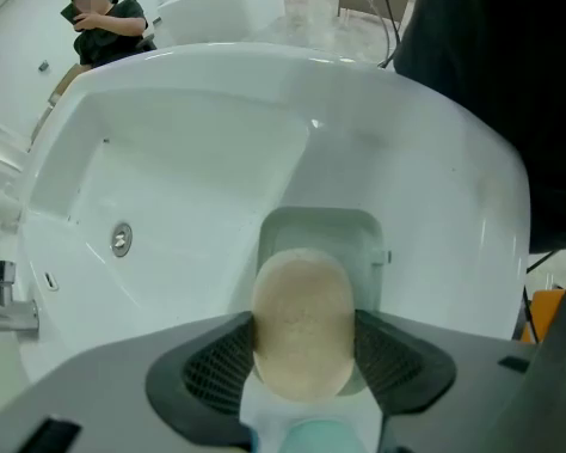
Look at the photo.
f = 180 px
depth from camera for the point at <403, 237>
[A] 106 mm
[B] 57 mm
A
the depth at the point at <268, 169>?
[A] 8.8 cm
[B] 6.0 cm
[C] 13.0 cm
C
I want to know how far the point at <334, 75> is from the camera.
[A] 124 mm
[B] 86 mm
A
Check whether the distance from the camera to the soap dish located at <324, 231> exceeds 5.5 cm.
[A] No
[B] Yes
B
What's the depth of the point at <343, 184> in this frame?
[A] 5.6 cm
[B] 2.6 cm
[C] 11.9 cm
C
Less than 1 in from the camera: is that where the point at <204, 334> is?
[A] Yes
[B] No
B
